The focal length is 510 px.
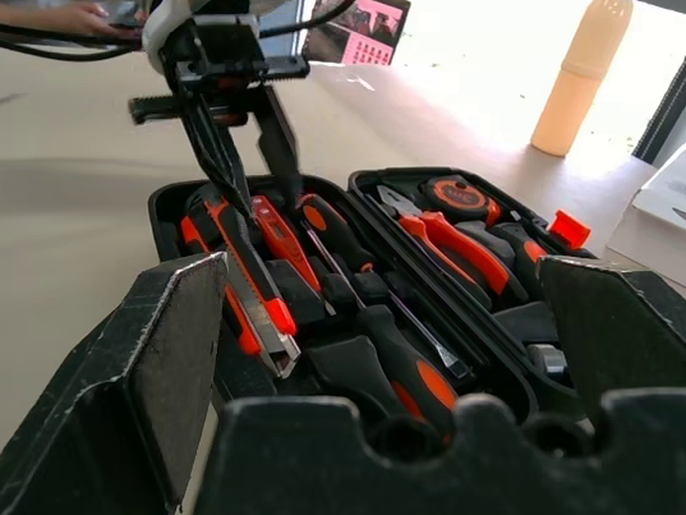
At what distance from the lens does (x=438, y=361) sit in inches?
10.39

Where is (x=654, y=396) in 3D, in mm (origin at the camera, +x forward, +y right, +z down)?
(52, 33, 15)

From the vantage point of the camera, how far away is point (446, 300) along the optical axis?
28.9 cm

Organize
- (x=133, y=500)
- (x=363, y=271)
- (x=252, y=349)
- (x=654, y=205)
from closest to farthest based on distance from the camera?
(x=133, y=500) → (x=252, y=349) → (x=363, y=271) → (x=654, y=205)

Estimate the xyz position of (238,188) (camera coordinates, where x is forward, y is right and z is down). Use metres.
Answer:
(0.283, -0.058, -0.039)

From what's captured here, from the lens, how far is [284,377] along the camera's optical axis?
238 mm

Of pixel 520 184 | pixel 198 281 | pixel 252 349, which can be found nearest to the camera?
pixel 198 281

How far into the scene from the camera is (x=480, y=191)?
1.388 feet

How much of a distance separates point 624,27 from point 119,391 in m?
0.675

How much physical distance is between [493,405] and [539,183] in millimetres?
587

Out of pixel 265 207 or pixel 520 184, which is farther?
pixel 520 184

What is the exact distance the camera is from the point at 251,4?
0.825 feet

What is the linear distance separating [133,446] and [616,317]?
0.070 m

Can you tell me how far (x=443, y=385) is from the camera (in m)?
0.235

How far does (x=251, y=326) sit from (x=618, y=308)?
0.644 ft

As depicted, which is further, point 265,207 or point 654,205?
point 654,205

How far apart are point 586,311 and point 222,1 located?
0.227 meters

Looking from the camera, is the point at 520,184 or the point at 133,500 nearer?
the point at 133,500

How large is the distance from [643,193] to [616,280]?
17.23 inches

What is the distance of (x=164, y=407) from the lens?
0.066 m

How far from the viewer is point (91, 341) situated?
2.52 inches

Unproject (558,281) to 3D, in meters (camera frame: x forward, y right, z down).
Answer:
(0.095, 0.041, 0.005)

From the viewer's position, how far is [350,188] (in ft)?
1.191
